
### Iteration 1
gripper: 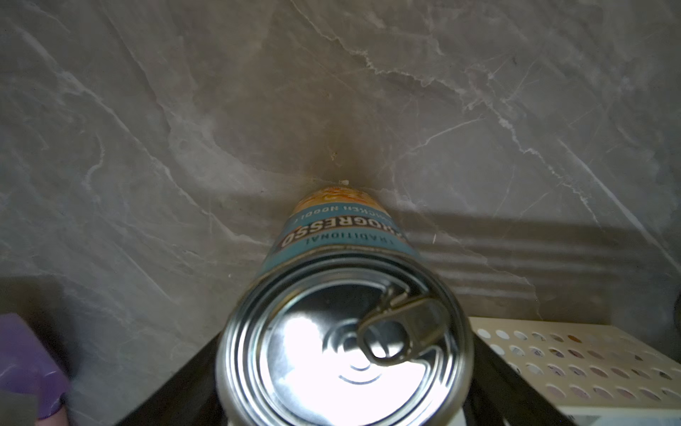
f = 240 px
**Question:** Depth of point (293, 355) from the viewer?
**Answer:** 2.6in

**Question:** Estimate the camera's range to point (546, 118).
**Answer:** 7.0in


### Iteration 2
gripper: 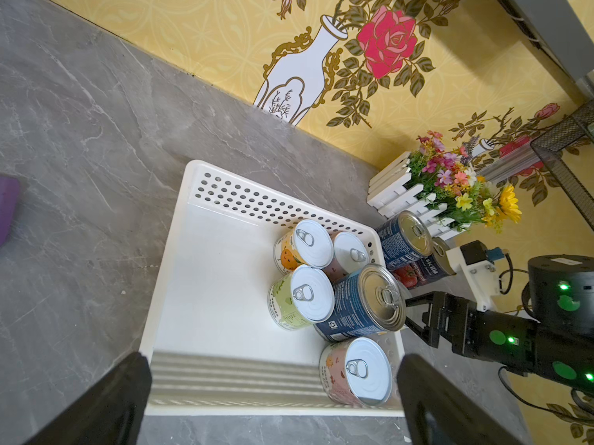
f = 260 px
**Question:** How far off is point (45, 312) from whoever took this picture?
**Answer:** 9.5in

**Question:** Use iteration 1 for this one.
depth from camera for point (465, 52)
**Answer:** 6.7in

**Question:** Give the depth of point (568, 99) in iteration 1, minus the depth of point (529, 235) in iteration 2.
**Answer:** -23.3in

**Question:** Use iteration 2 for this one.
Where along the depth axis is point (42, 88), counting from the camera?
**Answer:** 12.9in

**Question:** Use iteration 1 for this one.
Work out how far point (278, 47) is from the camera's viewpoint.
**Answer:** 6.5in

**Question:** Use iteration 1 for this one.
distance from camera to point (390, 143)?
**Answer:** 7.1in

